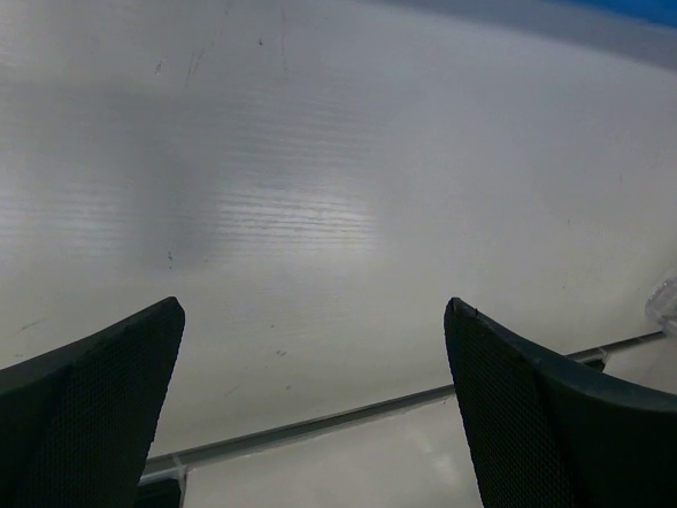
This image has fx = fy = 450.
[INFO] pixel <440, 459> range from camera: 55.5 centimetres
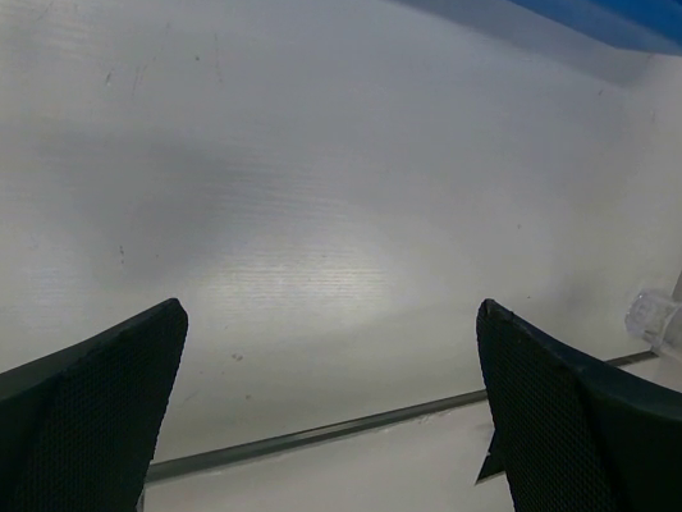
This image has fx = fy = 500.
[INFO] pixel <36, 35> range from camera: 24.9 centimetres
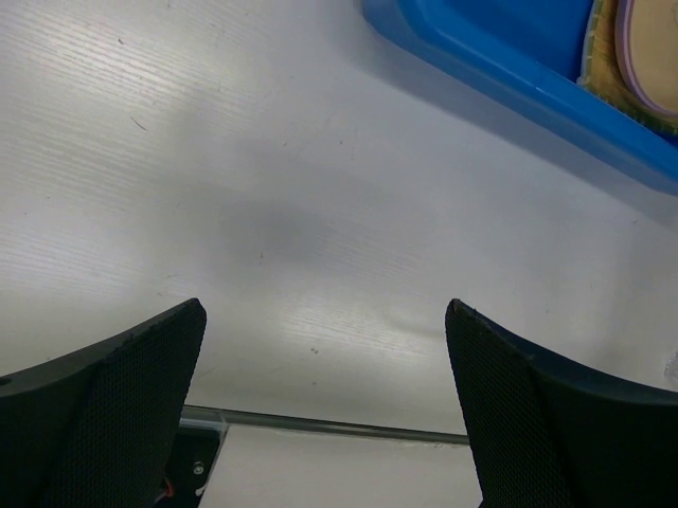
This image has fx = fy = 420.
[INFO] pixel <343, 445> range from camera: 48.2 centimetres
